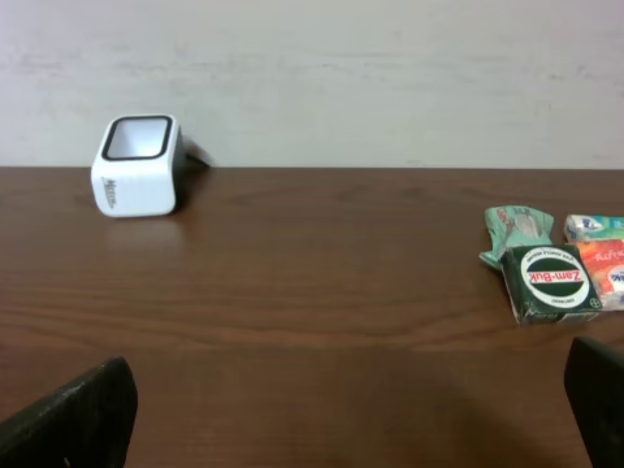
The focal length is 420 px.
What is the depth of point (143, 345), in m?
0.32
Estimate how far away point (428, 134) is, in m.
0.59
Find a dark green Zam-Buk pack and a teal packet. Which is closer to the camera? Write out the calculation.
Dark green Zam-Buk pack: at (553, 293), depth ≈ 33.6 cm
Teal packet: at (518, 225), depth ≈ 41.7 cm
Compare the depths: 33.6 < 41.7
Closer: dark green Zam-Buk pack
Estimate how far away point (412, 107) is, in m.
0.57
